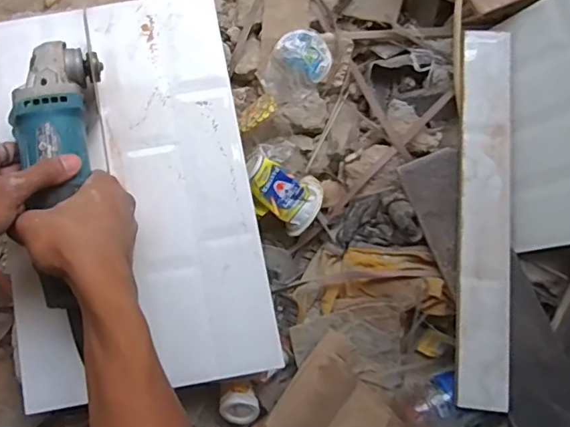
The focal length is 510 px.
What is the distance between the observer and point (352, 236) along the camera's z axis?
615mm

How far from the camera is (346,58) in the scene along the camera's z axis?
64.4 cm

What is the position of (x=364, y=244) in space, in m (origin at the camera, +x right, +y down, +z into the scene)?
(0.084, 0.032, 0.606)

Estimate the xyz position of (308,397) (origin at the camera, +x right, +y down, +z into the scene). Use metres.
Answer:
(0.019, 0.187, 0.561)

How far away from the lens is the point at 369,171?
611 mm

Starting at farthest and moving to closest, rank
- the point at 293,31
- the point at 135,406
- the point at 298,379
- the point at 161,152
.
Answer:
the point at 293,31 > the point at 298,379 > the point at 161,152 > the point at 135,406

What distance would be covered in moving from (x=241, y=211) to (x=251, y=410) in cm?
21.0

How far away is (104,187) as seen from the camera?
1.374 feet

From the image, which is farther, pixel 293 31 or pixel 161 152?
pixel 293 31

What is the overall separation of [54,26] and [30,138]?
0.159m

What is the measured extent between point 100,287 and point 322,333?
0.985ft

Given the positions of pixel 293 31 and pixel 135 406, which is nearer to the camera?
pixel 135 406

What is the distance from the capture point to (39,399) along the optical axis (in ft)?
1.552

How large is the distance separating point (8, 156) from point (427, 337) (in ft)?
1.640

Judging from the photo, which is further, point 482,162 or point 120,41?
point 482,162

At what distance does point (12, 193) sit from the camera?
380 millimetres

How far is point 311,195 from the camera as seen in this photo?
59.1 cm

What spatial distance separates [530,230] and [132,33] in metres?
0.460

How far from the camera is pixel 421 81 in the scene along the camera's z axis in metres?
0.644

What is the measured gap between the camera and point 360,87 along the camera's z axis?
0.648 metres

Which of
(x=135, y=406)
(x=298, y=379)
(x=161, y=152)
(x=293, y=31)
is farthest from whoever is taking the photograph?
(x=293, y=31)

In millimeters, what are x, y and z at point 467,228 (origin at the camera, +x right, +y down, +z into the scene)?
(186, 12, 584)

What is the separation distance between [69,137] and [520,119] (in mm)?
462
